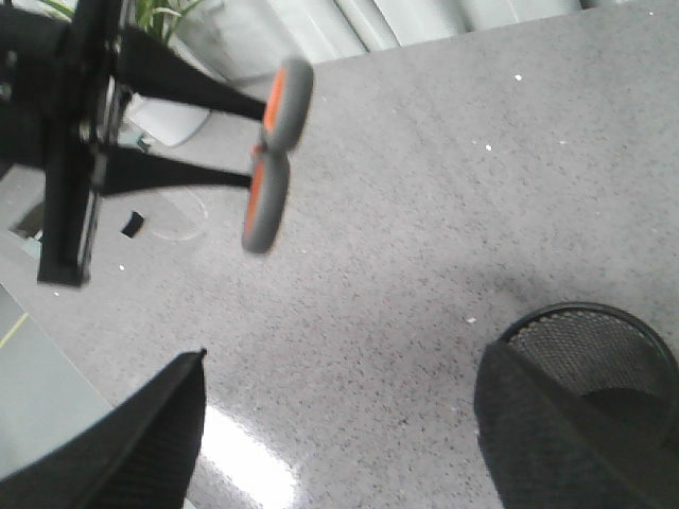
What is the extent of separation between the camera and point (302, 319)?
529 mm

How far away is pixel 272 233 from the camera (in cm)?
21.1

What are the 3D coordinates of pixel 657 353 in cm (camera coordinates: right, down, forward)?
(14.1, 5.0, 23.6)

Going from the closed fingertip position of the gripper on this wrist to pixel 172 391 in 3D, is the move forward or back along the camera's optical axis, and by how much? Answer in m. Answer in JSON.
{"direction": "back", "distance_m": 0.025}

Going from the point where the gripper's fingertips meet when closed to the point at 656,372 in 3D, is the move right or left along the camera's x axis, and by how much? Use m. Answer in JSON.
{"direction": "right", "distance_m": 0.160}

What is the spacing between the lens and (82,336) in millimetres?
794

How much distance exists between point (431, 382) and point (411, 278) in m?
0.109

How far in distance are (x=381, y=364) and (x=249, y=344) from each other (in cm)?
17.6

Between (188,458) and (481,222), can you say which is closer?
(188,458)

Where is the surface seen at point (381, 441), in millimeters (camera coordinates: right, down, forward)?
(28, 148, 390)

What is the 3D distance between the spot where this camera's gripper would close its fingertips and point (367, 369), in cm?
33.3

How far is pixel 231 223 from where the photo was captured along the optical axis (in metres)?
0.748

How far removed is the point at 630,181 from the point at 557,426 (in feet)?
1.276

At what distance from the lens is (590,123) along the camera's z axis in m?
0.471

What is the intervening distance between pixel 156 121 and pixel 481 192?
0.776m

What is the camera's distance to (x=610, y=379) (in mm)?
306

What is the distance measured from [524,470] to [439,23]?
717 millimetres

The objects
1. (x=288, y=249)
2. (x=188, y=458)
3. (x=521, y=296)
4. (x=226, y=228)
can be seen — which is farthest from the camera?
(x=226, y=228)

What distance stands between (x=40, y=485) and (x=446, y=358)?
361mm

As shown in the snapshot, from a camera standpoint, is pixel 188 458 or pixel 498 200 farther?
pixel 498 200

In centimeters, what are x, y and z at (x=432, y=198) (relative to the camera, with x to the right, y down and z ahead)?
(9.1, -4.6, 53.1)

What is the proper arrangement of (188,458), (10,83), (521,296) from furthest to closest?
(521,296) → (10,83) → (188,458)

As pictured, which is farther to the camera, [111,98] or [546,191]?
[546,191]

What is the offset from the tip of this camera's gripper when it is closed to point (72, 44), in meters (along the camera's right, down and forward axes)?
(-0.112, -0.114, 0.099)

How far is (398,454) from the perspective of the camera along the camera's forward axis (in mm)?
377

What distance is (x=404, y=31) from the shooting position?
29.66 inches

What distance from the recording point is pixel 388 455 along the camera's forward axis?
38.0 centimetres
